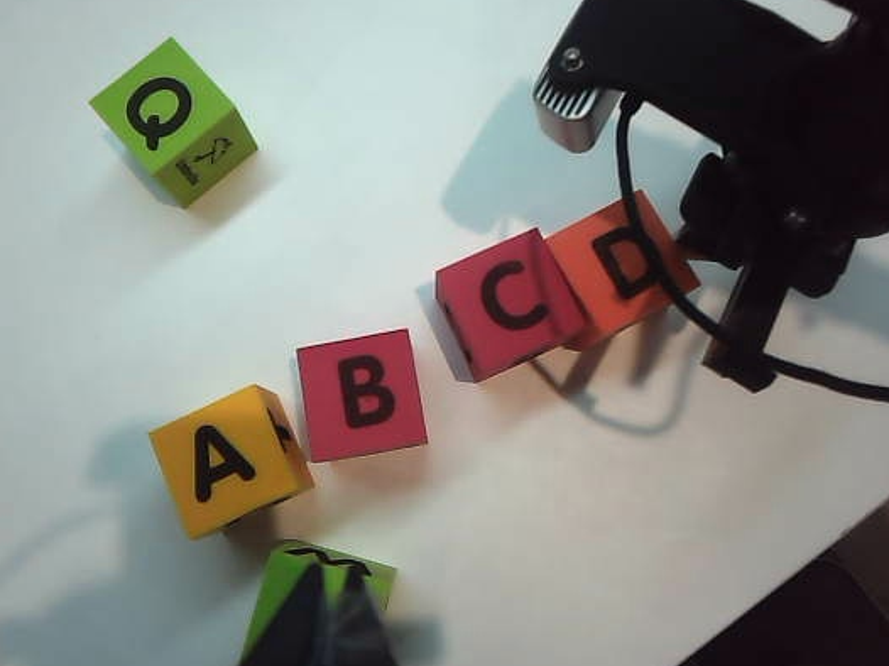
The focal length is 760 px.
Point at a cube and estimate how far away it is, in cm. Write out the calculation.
Position in the image: (360, 382)
Endpoints: (304, 405), (417, 386)
Apparent size = sqrt((417 - 304)**2 + (405 - 386)**2) = 115 px
Real size ~ 5.0 cm
Distance = focal length * real size / apparent size = 760 * 5.0 / 115 = 33.0 cm
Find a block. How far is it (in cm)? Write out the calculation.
Position in the image: (186, 134)
Endpoints: (136, 156), (217, 88)
Apparent size = sqrt((217 - 136)**2 + (156 - 88)**2) = 106 px
Real size ~ 5.1 cm
Distance = focal length * real size / apparent size = 760 * 5.1 / 106 = 36.6 cm
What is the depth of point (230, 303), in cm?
39.7
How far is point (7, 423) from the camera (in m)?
0.388
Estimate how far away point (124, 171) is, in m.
0.416
